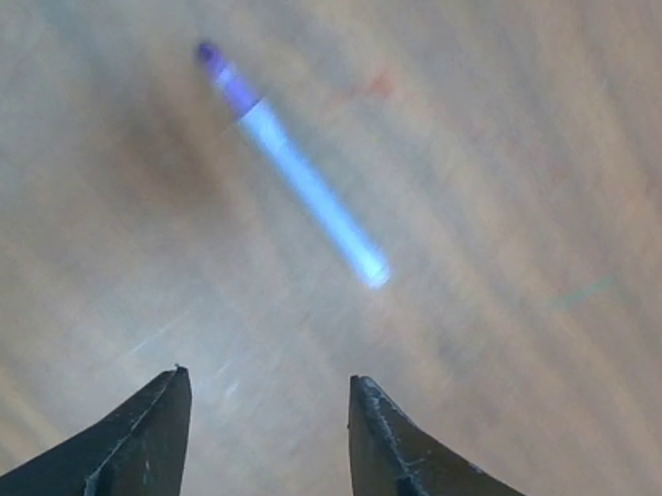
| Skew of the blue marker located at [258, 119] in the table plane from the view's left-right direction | 53° |
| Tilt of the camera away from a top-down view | 20° |
